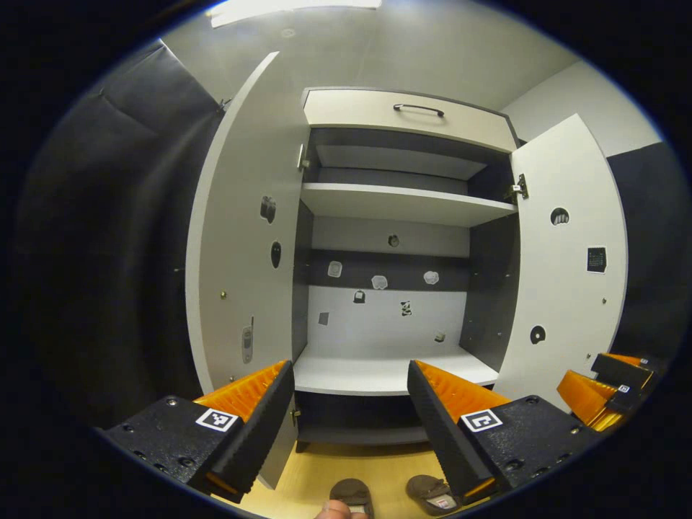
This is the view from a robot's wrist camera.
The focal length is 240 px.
> what is distance of point column 370, row 143 to the camera
I need it in centimetres.
48.5
> what is distance of point column 352, row 223 to the camera
I need it in centimetres.
67.5
> what is distance of point column 353, row 370 to the camera
I need it in centimetres.
46.8
> what is distance of point column 517, row 271 to the camera
I need it in centimetres.
39.3
> what is distance of point column 442, row 174 to the camera
I need it in centimetres.
61.8
> what is distance of point column 251, row 129 to the camera
I need it in centimetres.
19.2
